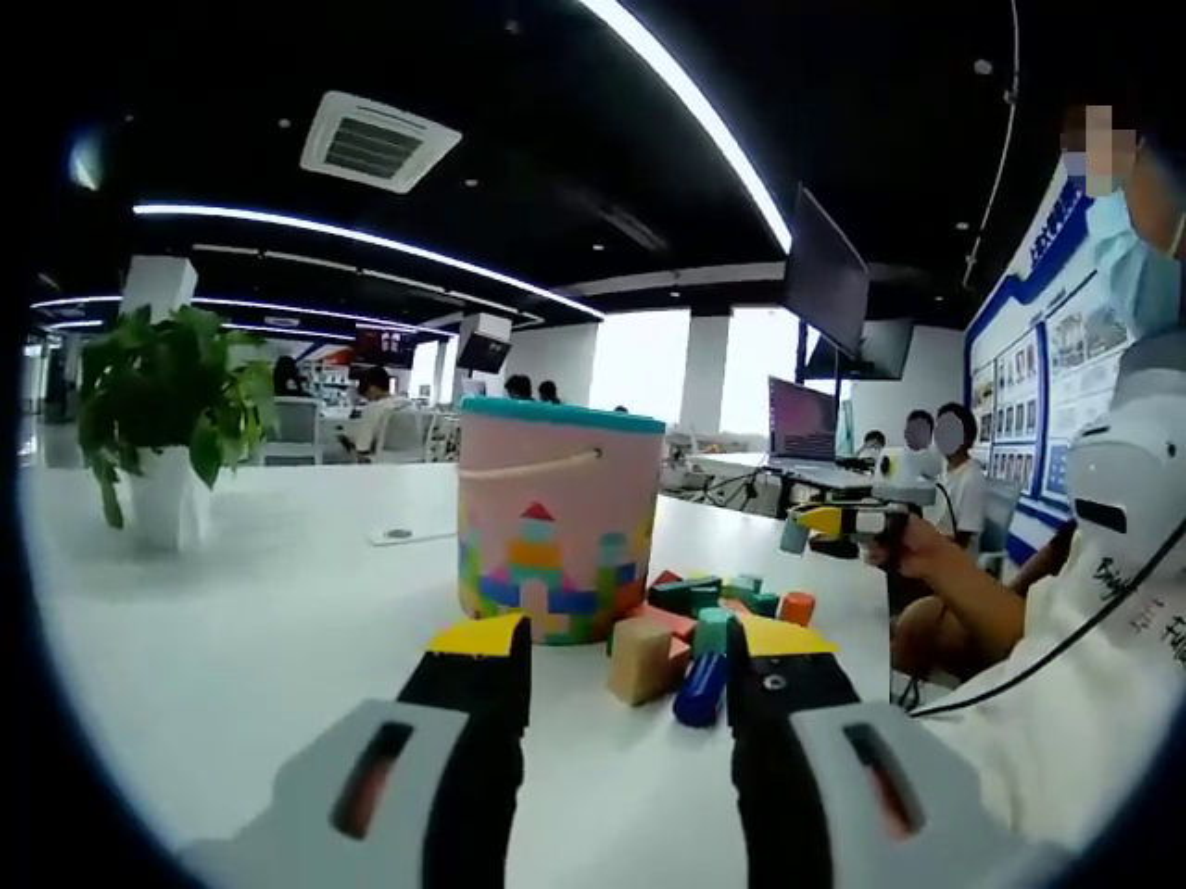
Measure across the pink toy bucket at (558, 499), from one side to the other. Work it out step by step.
Physical span ≈ 16.4 cm
Edge pixels: (461, 513), (649, 534)
Span in pixels = √((649 - 461)² + (534 - 513)²) = 189 px
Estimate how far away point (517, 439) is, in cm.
28.8
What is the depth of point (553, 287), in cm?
541.5
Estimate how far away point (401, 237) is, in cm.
336.3
